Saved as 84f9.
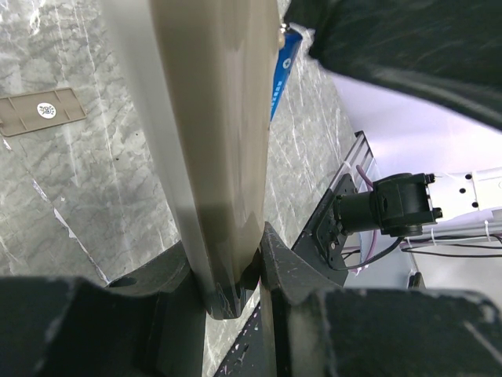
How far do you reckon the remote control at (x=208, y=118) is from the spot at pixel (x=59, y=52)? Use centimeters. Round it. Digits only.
24

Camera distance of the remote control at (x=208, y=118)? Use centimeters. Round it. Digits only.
4

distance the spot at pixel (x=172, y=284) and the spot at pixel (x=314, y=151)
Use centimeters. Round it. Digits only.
46

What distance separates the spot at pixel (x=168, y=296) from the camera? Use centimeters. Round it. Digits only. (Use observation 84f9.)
6

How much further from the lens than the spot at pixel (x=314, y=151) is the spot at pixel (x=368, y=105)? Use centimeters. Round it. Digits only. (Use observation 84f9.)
17

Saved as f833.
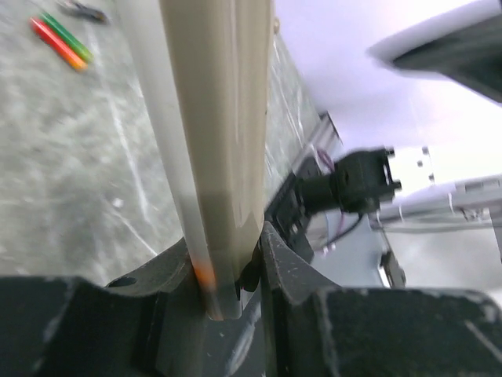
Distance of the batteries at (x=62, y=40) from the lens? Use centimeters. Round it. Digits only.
25

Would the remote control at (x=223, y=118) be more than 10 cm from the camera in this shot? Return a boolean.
False

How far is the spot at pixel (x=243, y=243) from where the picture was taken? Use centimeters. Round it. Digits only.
9

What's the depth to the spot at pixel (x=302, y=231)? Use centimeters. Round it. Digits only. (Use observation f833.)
48

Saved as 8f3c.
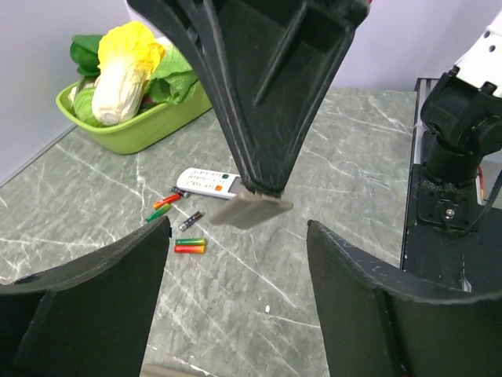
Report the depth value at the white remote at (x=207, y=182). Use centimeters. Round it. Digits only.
48

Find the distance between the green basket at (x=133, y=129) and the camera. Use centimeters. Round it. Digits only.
55

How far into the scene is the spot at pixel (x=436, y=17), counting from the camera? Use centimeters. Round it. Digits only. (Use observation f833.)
54

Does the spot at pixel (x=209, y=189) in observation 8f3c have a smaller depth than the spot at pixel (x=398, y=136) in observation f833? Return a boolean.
True

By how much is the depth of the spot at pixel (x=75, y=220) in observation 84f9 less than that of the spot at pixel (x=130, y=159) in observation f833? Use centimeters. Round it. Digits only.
7

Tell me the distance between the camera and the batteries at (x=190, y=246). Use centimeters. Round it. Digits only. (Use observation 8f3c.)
42

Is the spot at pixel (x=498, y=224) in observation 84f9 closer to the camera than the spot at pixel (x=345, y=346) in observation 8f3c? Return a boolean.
False

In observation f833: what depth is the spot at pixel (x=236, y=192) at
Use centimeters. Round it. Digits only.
7

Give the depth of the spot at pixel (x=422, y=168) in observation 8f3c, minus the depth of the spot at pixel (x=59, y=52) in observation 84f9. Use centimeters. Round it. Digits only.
23

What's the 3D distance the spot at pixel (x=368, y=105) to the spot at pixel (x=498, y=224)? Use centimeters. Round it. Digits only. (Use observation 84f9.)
38

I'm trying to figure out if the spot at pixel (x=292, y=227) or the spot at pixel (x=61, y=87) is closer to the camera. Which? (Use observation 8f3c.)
spot at pixel (x=292, y=227)

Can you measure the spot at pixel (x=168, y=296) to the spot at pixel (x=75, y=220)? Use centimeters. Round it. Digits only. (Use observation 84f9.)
18

